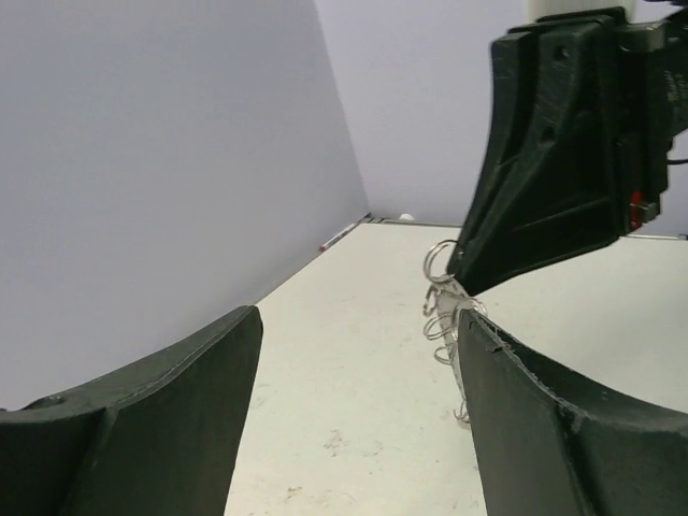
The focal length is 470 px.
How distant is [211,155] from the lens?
80.1 cm

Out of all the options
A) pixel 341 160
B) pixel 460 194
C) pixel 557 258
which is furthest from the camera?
pixel 341 160

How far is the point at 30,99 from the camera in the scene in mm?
601

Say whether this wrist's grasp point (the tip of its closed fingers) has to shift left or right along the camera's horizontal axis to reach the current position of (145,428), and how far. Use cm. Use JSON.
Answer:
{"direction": "left", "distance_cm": 3.7}

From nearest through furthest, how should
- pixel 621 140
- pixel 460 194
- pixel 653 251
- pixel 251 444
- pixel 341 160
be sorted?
pixel 621 140 → pixel 251 444 → pixel 653 251 → pixel 460 194 → pixel 341 160

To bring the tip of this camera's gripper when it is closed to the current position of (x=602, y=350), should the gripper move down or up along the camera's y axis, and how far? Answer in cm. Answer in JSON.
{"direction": "down", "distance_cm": 8.9}

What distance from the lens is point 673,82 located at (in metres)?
0.192

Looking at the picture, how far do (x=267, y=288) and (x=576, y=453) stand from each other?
0.891 meters

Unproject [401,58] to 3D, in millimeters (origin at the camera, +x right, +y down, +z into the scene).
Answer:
(112, -383, 891)

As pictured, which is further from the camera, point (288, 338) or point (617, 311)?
point (288, 338)

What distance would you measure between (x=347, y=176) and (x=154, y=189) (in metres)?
0.460

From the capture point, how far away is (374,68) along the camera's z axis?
3.082 ft

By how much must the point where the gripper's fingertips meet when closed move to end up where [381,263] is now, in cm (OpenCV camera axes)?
(6.6, -0.8, 71.1)

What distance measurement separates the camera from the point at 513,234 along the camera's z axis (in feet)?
0.682

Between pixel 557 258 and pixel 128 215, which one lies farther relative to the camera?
pixel 128 215

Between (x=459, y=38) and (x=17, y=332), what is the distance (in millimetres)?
805

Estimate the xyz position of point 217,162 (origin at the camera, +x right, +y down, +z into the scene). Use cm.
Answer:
(-21.4, -16.3, 81.2)

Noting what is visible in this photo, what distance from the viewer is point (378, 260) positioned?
875 millimetres

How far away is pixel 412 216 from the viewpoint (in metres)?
1.066

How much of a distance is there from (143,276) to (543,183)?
0.674 m

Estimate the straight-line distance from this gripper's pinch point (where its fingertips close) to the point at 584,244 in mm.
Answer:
130

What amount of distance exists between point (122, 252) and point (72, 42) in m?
0.286

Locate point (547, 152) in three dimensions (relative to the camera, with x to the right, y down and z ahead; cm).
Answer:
(8.6, -4.5, 19.1)

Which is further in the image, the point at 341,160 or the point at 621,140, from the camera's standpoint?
the point at 341,160

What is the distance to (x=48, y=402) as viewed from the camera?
0.079 m

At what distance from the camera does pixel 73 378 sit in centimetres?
68.0

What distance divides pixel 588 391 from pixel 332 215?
98.2cm
